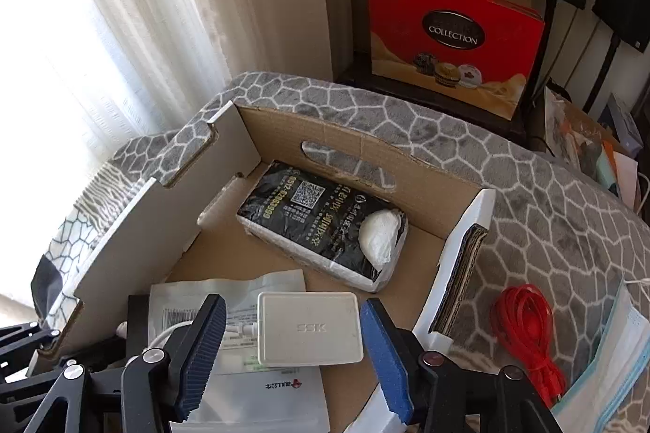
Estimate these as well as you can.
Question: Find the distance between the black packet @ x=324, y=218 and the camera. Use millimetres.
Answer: 173 mm

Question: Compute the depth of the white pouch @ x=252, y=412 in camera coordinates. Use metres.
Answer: 0.132 m

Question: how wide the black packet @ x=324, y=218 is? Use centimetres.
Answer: 5.5 cm

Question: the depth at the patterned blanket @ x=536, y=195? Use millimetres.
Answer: 178 mm

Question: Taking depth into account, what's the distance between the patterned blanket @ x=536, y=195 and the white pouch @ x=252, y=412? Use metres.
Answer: 0.262 m

